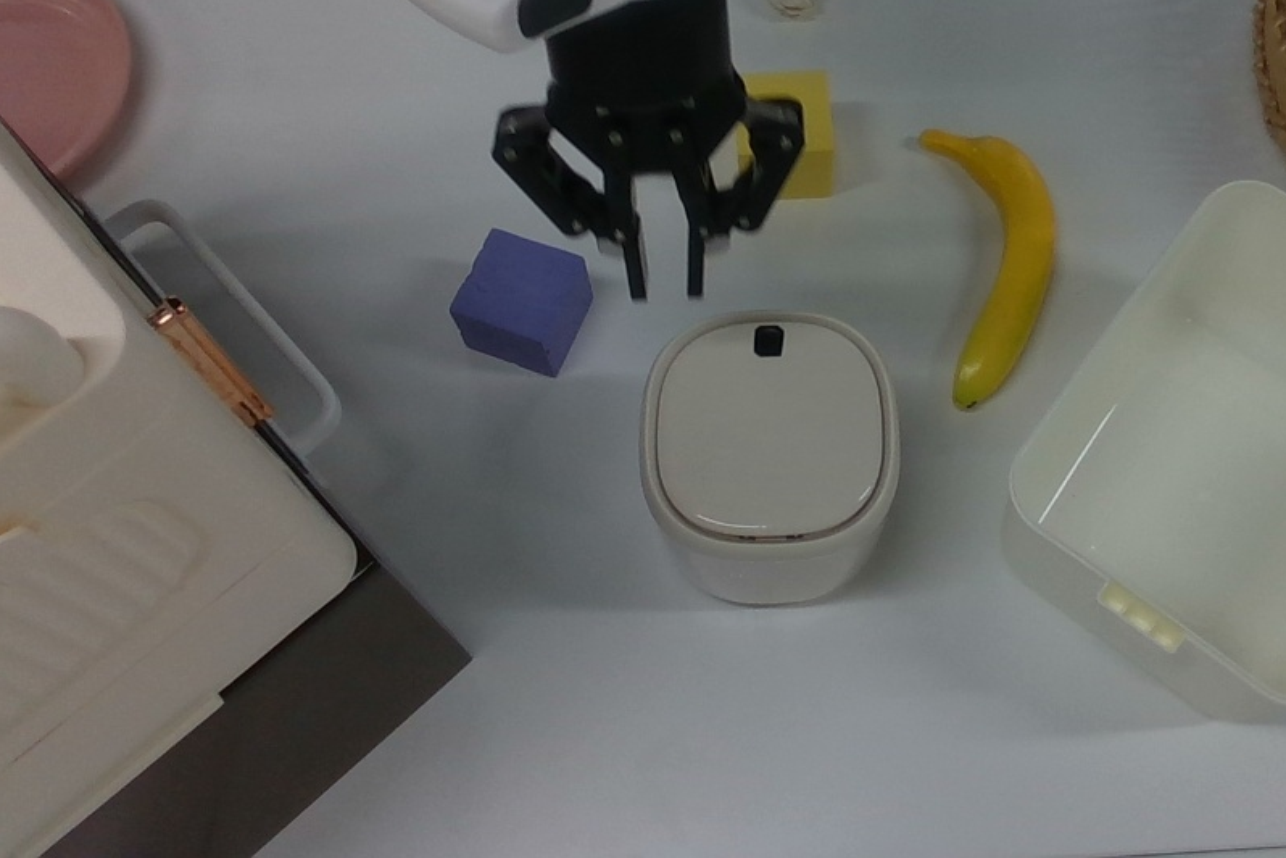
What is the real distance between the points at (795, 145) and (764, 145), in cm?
1.4
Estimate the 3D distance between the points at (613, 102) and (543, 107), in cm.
6.0
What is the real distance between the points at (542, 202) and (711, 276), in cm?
8.8
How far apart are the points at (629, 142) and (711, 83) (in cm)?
5.4
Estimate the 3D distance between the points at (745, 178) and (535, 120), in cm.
9.7
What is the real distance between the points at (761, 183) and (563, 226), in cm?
9.1
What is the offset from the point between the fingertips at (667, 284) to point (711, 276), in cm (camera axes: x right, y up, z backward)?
2.2, 0.4, 1.2
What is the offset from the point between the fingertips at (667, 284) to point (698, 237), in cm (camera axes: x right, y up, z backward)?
1.8, 2.1, 3.7
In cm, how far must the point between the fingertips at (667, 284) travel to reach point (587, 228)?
5.4
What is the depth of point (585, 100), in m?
0.565
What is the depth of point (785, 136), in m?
0.605
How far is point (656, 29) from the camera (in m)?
0.538
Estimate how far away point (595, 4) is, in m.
0.509
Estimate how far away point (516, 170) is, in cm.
61.3
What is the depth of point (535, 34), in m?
0.497
